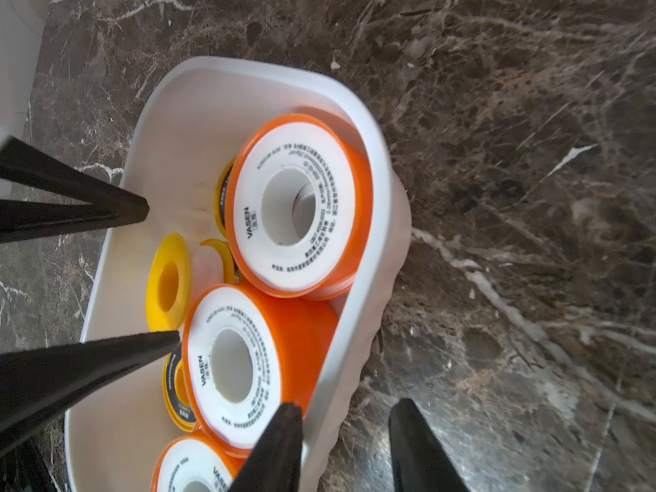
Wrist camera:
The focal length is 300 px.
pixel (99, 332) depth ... 193 mm
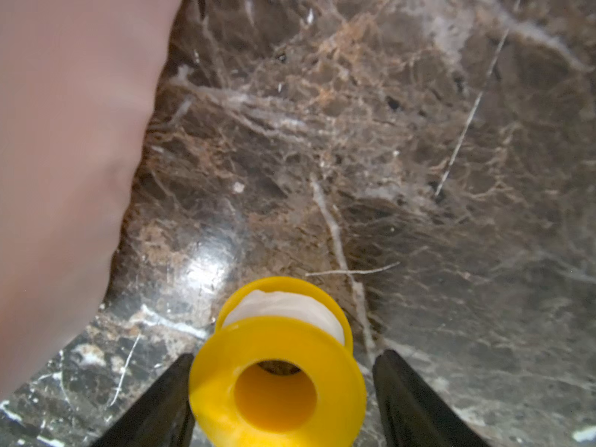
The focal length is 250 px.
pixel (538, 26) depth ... 78 mm
